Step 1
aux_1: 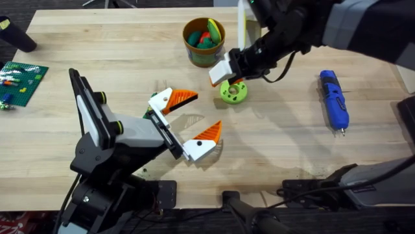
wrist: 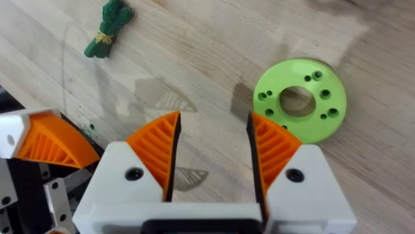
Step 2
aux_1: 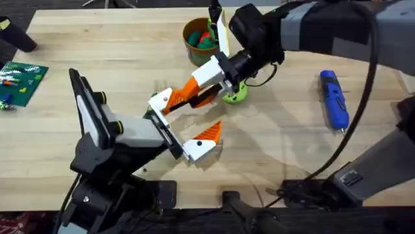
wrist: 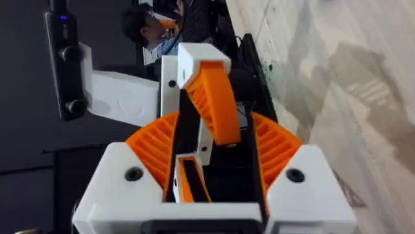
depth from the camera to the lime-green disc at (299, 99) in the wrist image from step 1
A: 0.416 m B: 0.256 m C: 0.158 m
B: 0.256 m
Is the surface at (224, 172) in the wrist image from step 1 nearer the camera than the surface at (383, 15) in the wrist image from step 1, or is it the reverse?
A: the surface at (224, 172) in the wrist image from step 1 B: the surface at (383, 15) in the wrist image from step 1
B: the surface at (383, 15) in the wrist image from step 1
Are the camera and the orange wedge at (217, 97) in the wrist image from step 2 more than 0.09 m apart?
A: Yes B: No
A: Yes
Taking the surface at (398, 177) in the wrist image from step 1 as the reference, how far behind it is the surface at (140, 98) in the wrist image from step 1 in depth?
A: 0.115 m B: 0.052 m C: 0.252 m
A: 0.115 m
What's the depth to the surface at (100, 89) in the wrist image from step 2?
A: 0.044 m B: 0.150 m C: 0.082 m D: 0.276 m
D: 0.276 m
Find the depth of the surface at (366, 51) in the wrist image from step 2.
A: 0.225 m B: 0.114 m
A: 0.225 m
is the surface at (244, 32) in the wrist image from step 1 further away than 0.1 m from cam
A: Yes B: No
A: Yes
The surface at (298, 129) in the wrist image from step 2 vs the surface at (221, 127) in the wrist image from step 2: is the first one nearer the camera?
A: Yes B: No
B: No
